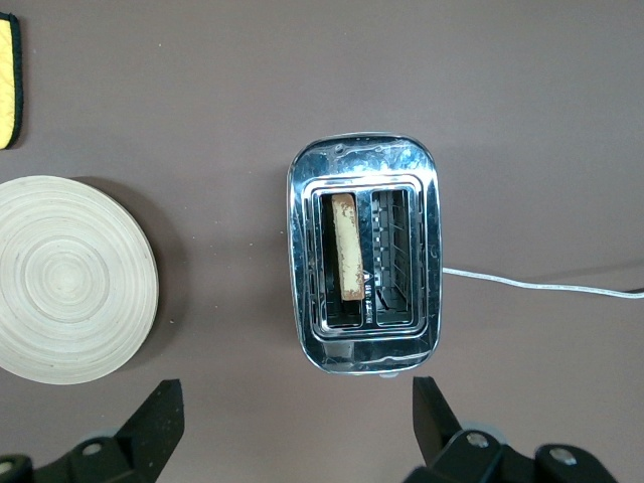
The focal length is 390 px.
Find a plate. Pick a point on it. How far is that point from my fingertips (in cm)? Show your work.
Where the fingertips would meet: pixel (298, 384), depth ≈ 16.4 cm
Plate: pixel (78, 279), depth ≈ 57.9 cm
Forward = object depth - fingertip depth = 57.9 - 16.4 = 41.5 cm
Right of the fingertips ≈ -35.7 cm
Down from the fingertips ≈ -0.5 cm
Straight-line distance = sqrt(forward^2 + right^2 + down^2) = sqrt(41.5^2 + (-35.7)^2 + (-0.5)^2) = 54.7 cm
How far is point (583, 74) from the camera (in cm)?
54.3
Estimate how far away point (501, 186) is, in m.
0.56
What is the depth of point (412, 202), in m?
0.39
